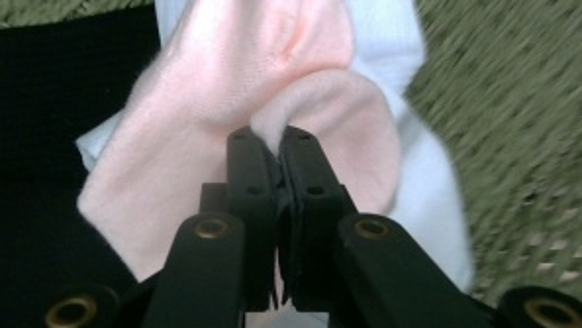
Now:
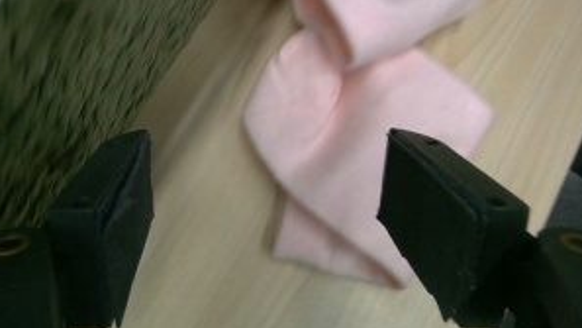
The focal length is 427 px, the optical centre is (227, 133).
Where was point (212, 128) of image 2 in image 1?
out of view
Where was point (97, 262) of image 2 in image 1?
on the gripper
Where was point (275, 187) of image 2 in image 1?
out of view
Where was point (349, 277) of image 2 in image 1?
out of view
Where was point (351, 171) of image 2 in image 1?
out of view
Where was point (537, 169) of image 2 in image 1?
out of view
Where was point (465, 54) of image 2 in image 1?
out of view
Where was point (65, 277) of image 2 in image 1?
on the gripper
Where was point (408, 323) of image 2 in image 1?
out of view
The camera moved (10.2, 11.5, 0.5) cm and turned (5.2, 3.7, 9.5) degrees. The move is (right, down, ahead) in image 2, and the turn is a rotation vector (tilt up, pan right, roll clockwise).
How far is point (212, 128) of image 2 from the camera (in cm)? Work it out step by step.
In image 1: out of view, so can't triangulate
Depth ~ 16.5 cm
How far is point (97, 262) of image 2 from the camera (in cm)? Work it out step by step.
In image 1: it moves with the camera, so can't triangulate
Depth ~ 6.9 cm
